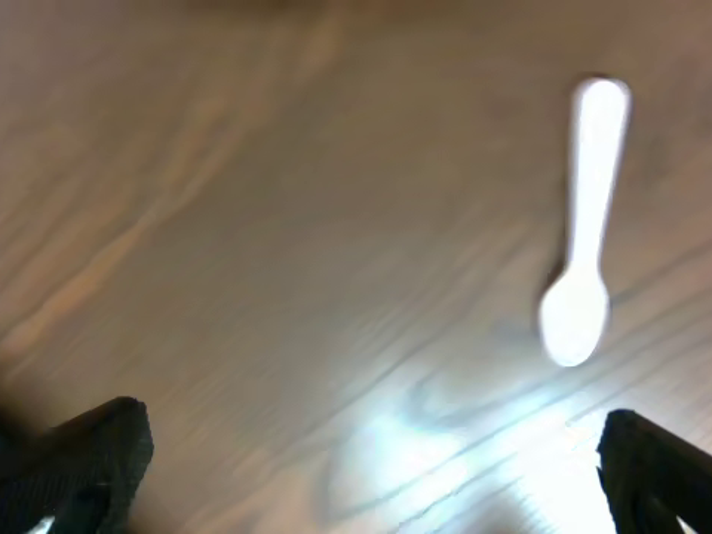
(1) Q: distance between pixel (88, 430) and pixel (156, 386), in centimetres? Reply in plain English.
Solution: From pixel (88, 430) to pixel (156, 386) it is 26.1 cm.
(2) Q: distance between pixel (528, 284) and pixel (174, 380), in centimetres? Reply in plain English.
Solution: From pixel (528, 284) to pixel (174, 380) it is 23.5 cm.
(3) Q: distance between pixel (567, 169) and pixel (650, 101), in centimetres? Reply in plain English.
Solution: From pixel (567, 169) to pixel (650, 101) it is 5.6 cm.
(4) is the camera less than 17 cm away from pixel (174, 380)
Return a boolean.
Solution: false
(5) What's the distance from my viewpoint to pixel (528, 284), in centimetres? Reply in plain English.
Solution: The range from the camera to pixel (528, 284) is 28.1 cm.
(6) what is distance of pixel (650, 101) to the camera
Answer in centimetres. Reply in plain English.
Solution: From the viewpoint of this photo, pixel (650, 101) is 25.5 cm away.
